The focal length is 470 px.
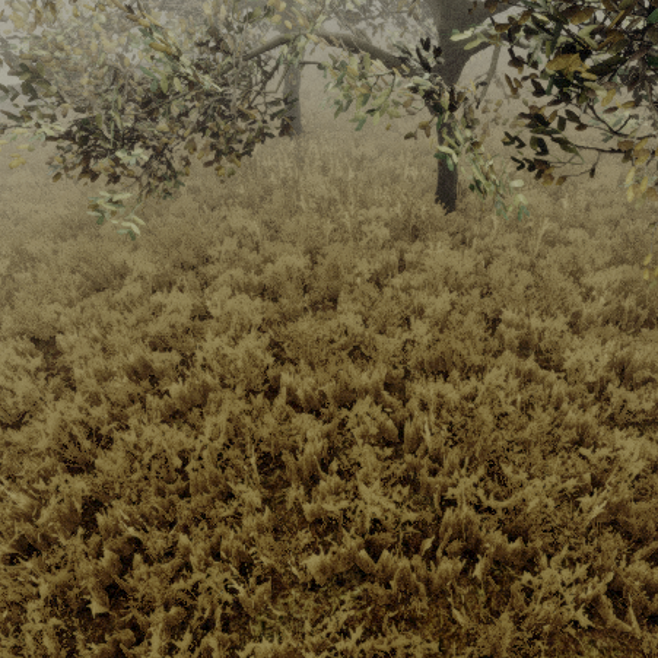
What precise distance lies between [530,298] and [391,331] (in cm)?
188

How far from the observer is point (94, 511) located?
4.23 m

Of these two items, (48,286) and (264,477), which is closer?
(264,477)

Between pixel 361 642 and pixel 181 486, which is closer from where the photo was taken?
pixel 361 642

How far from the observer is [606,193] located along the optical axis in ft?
29.1

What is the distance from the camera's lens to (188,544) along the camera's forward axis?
3.71 meters

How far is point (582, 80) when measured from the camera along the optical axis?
10.2 feet

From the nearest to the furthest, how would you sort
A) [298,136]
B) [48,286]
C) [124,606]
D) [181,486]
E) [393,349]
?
[124,606], [181,486], [393,349], [48,286], [298,136]

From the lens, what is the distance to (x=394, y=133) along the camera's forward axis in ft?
43.2

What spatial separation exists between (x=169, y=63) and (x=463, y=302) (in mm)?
4207

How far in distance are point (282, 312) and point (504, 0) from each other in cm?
412

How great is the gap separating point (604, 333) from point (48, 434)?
5.87 meters

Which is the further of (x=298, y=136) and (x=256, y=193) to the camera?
(x=298, y=136)

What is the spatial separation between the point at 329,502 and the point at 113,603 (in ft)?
5.88

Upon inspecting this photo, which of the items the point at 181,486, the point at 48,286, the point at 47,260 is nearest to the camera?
the point at 181,486

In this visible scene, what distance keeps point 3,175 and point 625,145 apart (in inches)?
536

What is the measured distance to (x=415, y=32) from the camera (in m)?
12.9

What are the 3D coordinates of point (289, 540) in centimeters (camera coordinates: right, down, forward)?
(-32, 178, 383)

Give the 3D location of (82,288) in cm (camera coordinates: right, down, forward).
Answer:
(-361, -58, 711)

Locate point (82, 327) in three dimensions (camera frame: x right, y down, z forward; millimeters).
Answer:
(-3094, -1, 6065)

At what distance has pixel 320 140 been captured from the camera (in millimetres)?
11668

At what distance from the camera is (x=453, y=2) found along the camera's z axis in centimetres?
654

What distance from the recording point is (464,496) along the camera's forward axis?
348 cm
